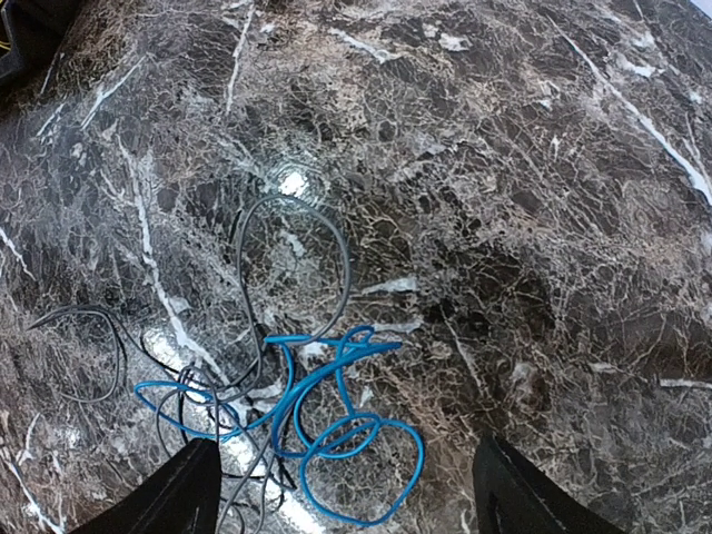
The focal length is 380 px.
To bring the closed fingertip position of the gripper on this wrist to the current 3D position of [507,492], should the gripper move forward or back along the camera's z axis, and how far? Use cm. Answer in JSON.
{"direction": "back", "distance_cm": 2.1}

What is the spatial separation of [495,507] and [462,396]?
67mm

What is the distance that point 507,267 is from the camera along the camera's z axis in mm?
149

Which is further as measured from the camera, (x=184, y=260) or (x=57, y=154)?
(x=57, y=154)

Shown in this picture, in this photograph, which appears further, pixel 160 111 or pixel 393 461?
pixel 160 111

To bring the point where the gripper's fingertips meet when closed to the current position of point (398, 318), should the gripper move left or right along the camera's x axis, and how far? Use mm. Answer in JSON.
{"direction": "right", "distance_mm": 22}

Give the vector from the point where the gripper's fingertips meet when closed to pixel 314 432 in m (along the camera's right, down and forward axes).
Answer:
(-0.014, 0.020, 0.063)

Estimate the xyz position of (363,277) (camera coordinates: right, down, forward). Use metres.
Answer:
(0.008, 0.004, 0.162)

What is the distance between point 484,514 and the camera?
0.084 metres

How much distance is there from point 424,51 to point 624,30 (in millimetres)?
124

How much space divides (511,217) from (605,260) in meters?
0.048

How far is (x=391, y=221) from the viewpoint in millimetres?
162

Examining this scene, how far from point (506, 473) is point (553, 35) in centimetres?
20.4

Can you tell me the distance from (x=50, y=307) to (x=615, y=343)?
32.4 centimetres

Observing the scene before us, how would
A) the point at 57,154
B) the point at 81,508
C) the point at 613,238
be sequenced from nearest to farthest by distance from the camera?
the point at 613,238 → the point at 81,508 → the point at 57,154

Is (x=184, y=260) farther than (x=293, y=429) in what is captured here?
Yes

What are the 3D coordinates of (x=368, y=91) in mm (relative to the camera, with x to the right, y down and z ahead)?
(11, -86, 174)

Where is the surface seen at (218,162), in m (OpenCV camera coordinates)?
(-0.066, -0.055, 0.187)

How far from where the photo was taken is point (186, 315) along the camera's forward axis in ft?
0.585

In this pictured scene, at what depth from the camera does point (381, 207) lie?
0.538 ft

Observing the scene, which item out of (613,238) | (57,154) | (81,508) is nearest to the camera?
(613,238)

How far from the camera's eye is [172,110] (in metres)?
0.201

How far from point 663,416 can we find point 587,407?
43 mm

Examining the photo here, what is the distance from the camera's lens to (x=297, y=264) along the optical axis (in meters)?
0.169

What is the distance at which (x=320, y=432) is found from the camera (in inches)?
6.14

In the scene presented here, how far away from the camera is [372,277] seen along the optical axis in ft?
0.527

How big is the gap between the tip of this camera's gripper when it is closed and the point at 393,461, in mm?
65
